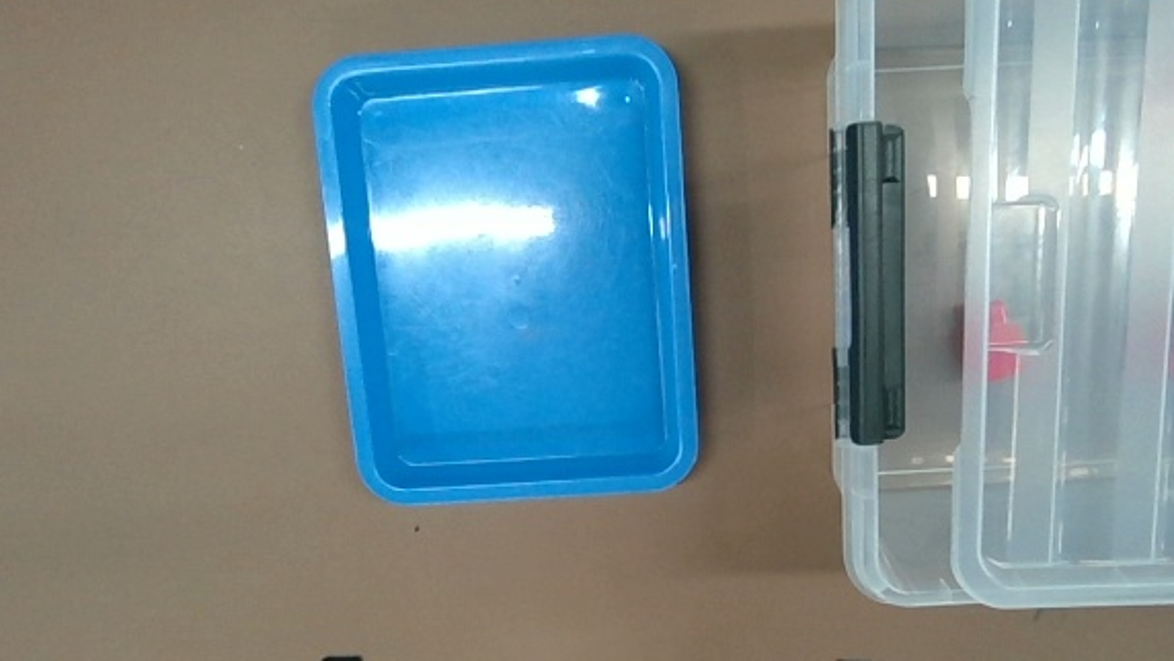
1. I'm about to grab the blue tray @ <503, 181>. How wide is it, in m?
0.26 meters
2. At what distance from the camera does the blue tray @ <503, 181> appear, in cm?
60 centimeters
